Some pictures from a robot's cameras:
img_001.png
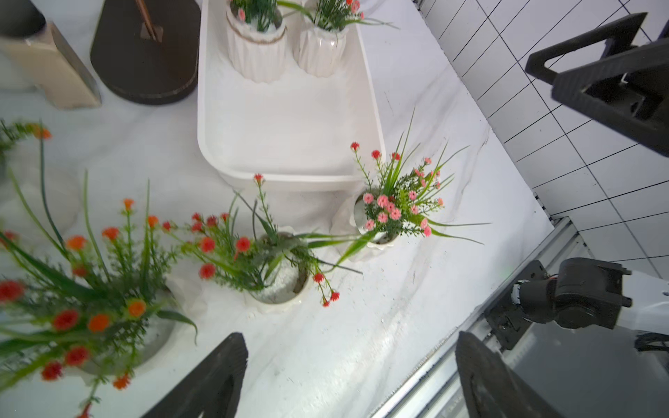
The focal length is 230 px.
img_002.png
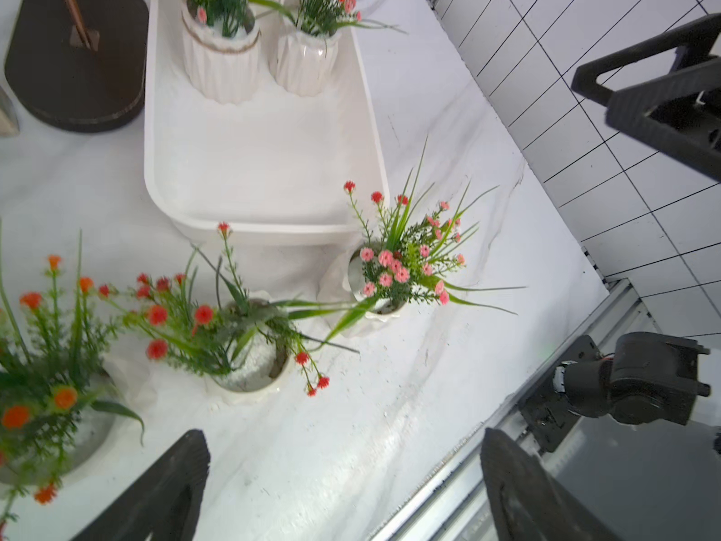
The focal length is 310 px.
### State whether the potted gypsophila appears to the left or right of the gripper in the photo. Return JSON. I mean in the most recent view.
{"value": "left"}

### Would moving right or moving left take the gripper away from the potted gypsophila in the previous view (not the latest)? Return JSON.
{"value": "right"}

